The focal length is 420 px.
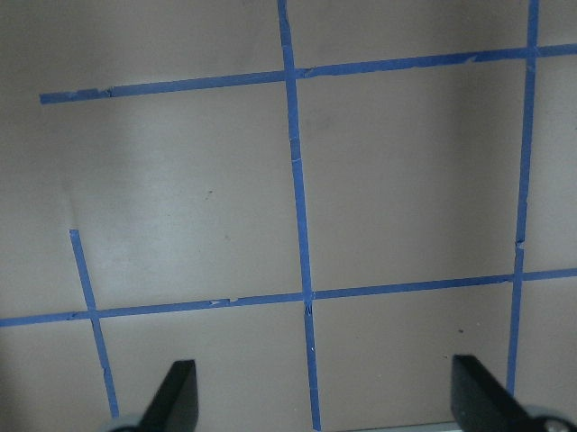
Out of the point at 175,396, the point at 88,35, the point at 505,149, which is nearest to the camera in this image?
the point at 175,396

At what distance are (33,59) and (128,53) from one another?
0.09 meters

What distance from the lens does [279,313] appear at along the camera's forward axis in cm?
48.1

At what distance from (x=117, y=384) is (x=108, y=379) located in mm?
13

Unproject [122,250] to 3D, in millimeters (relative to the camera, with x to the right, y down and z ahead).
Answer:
(-188, 41, 457)

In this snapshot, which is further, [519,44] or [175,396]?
[519,44]

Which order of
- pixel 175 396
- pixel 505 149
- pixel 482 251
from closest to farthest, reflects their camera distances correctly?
1. pixel 175 396
2. pixel 505 149
3. pixel 482 251

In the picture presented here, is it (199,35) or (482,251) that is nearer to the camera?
(199,35)

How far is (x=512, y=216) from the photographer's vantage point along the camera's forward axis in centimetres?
45.3

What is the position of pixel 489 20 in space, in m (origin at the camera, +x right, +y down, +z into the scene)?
(0.189, -0.186, 0.399)

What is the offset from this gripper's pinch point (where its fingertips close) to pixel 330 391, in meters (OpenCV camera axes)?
(0.034, 0.158, 0.350)

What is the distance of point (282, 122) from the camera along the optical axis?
423 millimetres

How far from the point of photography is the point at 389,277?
0.47 m

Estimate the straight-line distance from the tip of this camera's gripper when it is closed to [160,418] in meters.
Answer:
0.07

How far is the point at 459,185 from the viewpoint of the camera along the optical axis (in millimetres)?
443

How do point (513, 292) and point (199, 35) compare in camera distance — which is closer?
point (199, 35)

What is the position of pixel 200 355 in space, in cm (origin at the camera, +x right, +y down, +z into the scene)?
(-11.0, 16.8, 49.4)

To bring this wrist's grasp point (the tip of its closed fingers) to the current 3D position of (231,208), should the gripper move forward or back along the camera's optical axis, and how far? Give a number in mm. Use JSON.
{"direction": "forward", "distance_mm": 287}

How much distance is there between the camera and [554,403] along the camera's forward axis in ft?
1.71

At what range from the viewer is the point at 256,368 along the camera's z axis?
0.50 m

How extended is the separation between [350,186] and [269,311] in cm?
17.1

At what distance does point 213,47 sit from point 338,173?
17.6cm

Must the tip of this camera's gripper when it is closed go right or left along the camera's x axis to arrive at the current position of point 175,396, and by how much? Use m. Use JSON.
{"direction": "left", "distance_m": 0.045}

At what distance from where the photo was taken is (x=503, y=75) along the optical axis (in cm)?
41.3

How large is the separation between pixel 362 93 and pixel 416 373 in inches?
13.22

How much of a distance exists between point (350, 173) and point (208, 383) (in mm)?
305

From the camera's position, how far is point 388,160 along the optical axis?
17.11 inches
